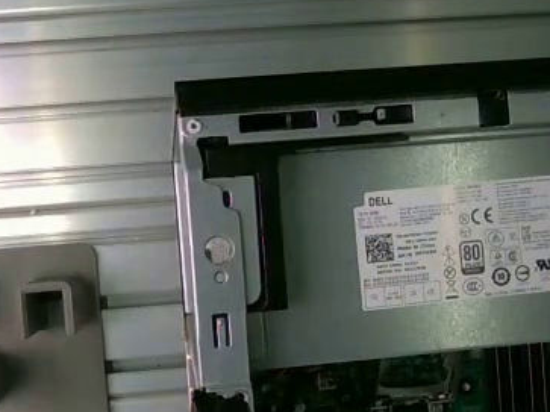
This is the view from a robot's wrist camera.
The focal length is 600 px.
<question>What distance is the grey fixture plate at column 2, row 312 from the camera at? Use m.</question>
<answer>0.341</answer>
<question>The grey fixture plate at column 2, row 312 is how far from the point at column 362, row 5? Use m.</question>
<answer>0.291</answer>
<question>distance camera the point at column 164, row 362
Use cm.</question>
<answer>35.9</answer>
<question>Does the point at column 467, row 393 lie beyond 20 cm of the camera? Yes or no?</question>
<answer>Yes</answer>
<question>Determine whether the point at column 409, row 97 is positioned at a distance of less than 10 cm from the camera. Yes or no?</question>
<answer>No</answer>
